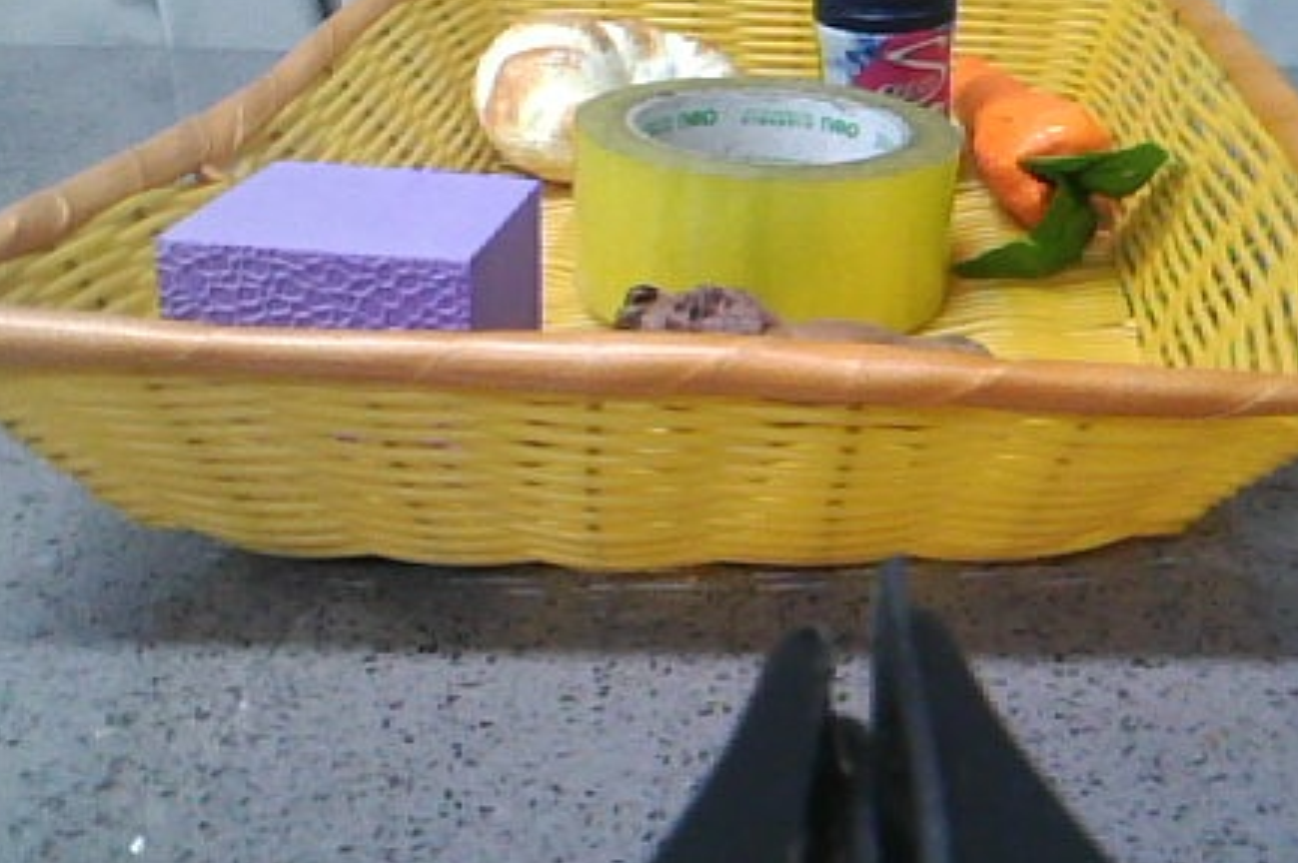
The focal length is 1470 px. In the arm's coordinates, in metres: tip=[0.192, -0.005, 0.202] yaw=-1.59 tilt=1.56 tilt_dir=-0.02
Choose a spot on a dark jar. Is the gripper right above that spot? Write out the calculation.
Dark jar: pixel (882, 19)
Where the gripper would land: below the picture
Error right in the picture ≈ 0.010 m
Error up in the picture ≈ 0.383 m
Picture right, in the arm's axes = (cos(yaw), sin(yaw)) = (cos(-1.59), sin(-1.59)) = (-0.019, -1.000)
Picture up, in the arm's axes = (-sin(yaw), cos(yaw)) = (1.000, -0.019)
Move = error right * picture right + error up * picture up = 0.010 * (-0.019, -1.000) + 0.383 * (1.000, -0.019) = (0.383, -0.017) m
Goal = tip + move = (0.192, -0.005) + (0.383, -0.017) = (0.575, -0.022) m
Distance to move = sqrt(0.383^2 + (-0.017)^2) = 0.383 m
Lined up (within 0.02 m)? 0.383 >= 0.02, so no
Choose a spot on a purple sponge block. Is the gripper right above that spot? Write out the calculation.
Purple sponge block: pixel (352, 241)
Where the gripper would land: below the picture
Error right in the picture ≈ -0.098 m
Error up in the picture ≈ 0.176 m
Picture right, in the arm's axes = (cos(yaw), sin(yaw)) = (cos(-1.59), sin(-1.59)) = (-0.019, -1.000)
Picture up, in the arm's axes = (-sin(yaw), cos(yaw)) = (1.000, -0.019)
Move = error right * picture right + error up * picture up = -0.098 * (-0.019, -1.000) + 0.176 * (1.000, -0.019) = (0.178, 0.095) m
Goal = tip + move = (0.192, -0.005) + (0.178, 0.095) = (0.370, 0.090) m
Distance to move = sqrt(0.178^2 + 0.095^2) = 0.202 m
Lined up (within 0.02 m)? 0.202 >= 0.02, so no
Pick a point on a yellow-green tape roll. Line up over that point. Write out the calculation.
Yellow-green tape roll: pixel (762, 199)
Where the gripper would land: below the picture
Error right in the picture ≈ -0.024 m
Error up in the picture ≈ 0.265 m
Picture right, in the arm's axes = (cos(yaw), sin(yaw)) = (cos(-1.59), sin(-1.59)) = (-0.019, -1.000)
Picture up, in the arm's axes = (-sin(yaw), cos(yaw)) = (1.000, -0.019)
Move = error right * picture right + error up * picture up = -0.024 * (-0.019, -1.000) + 0.265 * (1.000, -0.019) = (0.265, 0.019) m
Goal = tip + move = (0.192, -0.005) + (0.265, 0.019) = (0.457, 0.014) m
Distance to move = sqrt(0.265^2 + 0.019^2) = 0.266 m
Lined up before moving (within 0.02 m)? 0.266 >= 0.02, so no
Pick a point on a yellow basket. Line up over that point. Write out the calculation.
Yellow basket: pixel (789, 450)
Where the gripper would land: below the picture
Error right in the picture ≈ -0.014 m
Error up in the picture ≈ 0.141 m
Picture right, in the arm's axes = (cos(yaw), sin(yaw)) = (cos(-1.59), sin(-1.59)) = (-0.019, -1.000)
Picture up, in the arm's axes = (-sin(yaw), cos(yaw)) = (1.000, -0.019)
Move = error right * picture right + error up * picture up = -0.014 * (-0.019, -1.000) + 0.141 * (1.000, -0.019) = (0.141, 0.011) m
Goal = tip + move = (0.192, -0.005) + (0.141, 0.011) = (0.333, 0.006) m
Distance to move = sqrt(0.141^2 + 0.011^2) = 0.141 m
Lined up before moving (within 0.02 m)? 0.141 >= 0.02, so no
